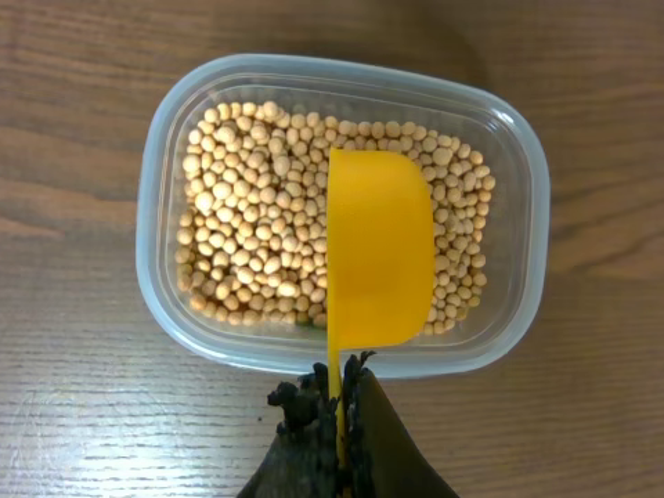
* **larger camera distance pixel (466, 318) or pixel (500, 477):** pixel (500, 477)
* **pixel (158, 269) depth (cm):** 16
* **estimated depth of pixel (358, 423) (cm):** 7
* **pixel (468, 170) depth from viewpoint (cm):** 21
* **camera-to-pixel (208, 421) distance (cm):** 23
* **estimated depth of pixel (65, 295) (cm):** 22
* **estimated 3D distance, pixel (468, 170) to pixel (358, 423) (cm):** 16
* **3D distance between pixel (466, 318) and pixel (65, 295) (cm):** 19
